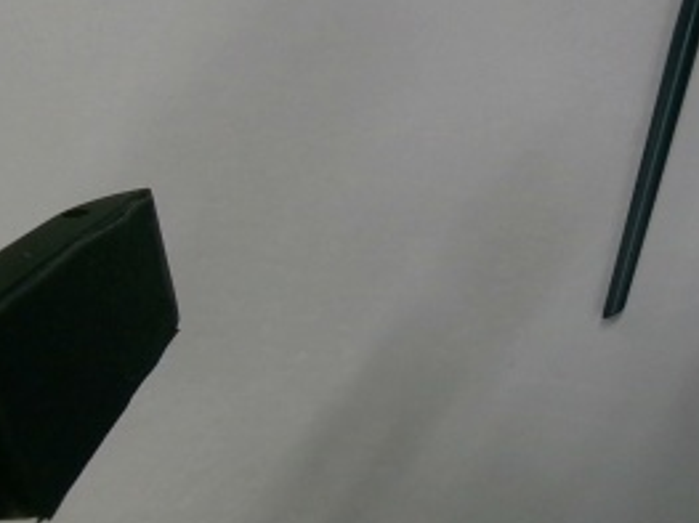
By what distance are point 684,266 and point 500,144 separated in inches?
2.51

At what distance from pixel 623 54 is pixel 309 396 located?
0.140 m

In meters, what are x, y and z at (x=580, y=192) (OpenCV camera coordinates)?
(0.068, -0.020, 0.163)

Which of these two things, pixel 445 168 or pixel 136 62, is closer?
pixel 445 168

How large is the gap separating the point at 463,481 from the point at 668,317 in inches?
2.87

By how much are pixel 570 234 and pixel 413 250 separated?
4.6cm

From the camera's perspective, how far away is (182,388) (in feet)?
0.586

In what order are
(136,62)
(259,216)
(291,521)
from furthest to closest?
(136,62)
(259,216)
(291,521)

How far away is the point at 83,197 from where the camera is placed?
7.87 inches

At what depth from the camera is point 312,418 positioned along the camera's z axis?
168mm

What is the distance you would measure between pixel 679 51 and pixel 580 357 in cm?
9.6

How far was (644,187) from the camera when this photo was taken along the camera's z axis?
0.157 m

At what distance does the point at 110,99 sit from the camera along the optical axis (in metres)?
0.205

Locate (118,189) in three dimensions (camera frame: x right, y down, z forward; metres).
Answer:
(-0.074, -0.023, 0.198)

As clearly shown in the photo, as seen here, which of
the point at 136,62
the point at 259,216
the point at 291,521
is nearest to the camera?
the point at 291,521

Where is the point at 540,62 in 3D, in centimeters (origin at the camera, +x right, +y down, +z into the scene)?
(5.9, -6.2, 17.3)

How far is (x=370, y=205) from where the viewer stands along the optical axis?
17.7cm

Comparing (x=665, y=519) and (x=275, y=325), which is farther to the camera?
(x=275, y=325)

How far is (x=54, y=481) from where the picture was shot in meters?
0.068

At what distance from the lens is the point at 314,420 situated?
0.168 metres

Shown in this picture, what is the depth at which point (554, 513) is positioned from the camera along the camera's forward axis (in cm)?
14.8

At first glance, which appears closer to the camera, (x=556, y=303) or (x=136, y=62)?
(x=556, y=303)
